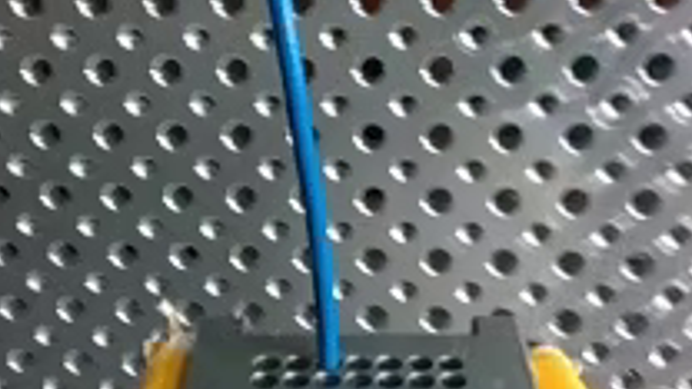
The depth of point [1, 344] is 0.34 meters.
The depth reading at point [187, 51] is 0.30 meters.
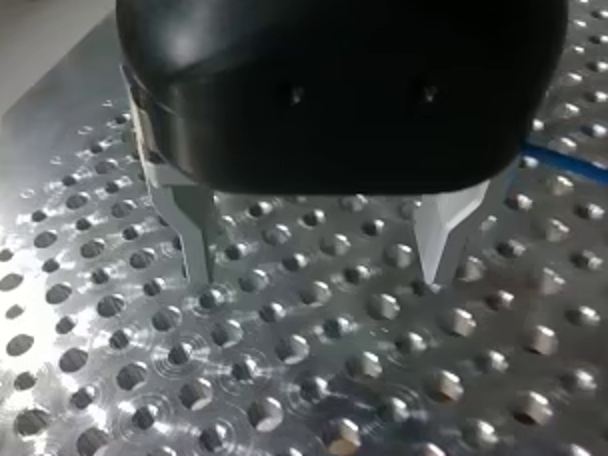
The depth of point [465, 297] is 0.17 meters.
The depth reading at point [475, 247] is 0.18 meters.
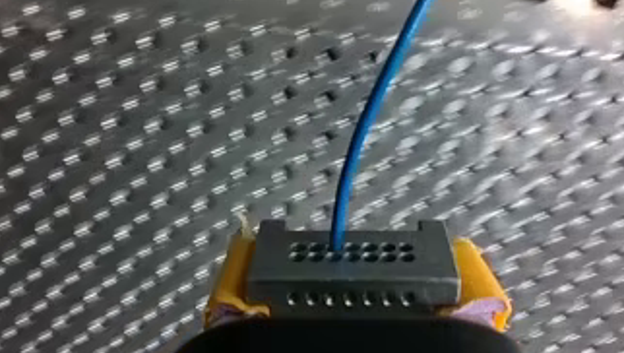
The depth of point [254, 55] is 0.27 meters.
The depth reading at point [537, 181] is 0.28 meters.
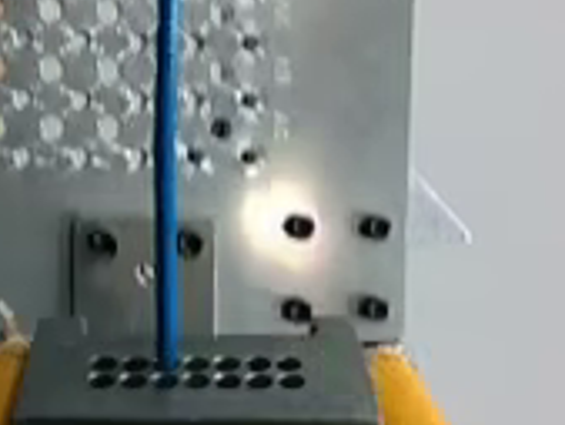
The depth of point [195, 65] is 0.35 meters.
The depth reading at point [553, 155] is 0.42 meters.
